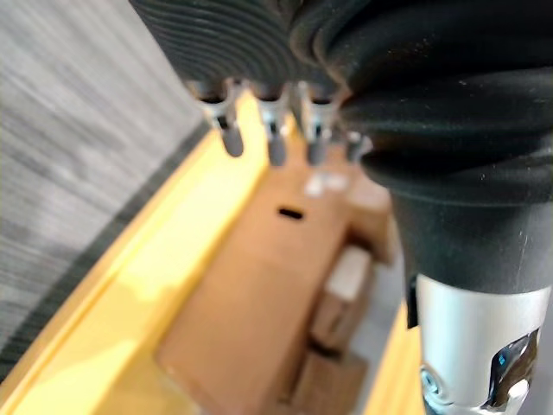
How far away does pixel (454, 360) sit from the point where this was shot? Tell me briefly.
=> Pixel (454, 360) lies at roughly 64 millimetres from the camera.
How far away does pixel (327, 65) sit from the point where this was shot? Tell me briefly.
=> Pixel (327, 65) lies at roughly 68 millimetres from the camera.
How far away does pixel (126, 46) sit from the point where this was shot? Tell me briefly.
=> Pixel (126, 46) lies at roughly 570 millimetres from the camera.
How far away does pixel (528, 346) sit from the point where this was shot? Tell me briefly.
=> Pixel (528, 346) lies at roughly 58 millimetres from the camera.
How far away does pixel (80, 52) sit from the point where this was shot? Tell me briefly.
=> Pixel (80, 52) lies at roughly 512 millimetres from the camera.
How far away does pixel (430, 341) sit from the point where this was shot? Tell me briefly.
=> Pixel (430, 341) lies at roughly 68 millimetres from the camera.
